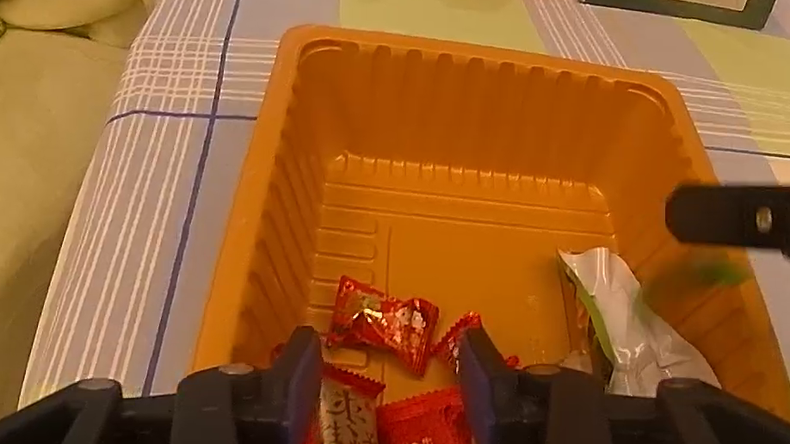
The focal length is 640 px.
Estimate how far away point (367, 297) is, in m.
0.27
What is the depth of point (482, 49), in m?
0.33
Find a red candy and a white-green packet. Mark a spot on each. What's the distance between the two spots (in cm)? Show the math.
Red candy: at (381, 322), depth ≈ 26.2 cm
White-green packet: at (609, 305), depth ≈ 27.0 cm
Offset across the image ≈ 10.1 cm
Depth offset = 27.0 − 26.2 = 0.8 cm
Straight-line distance = √(offset across the image² + depth offset²) = √(10.1² + 0.8²) = 10.1 cm
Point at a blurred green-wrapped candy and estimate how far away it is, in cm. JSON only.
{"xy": [695, 279], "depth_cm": 26.3}
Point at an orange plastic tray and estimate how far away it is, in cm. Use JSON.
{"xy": [463, 55], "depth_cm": 32.2}
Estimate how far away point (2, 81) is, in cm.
88.3
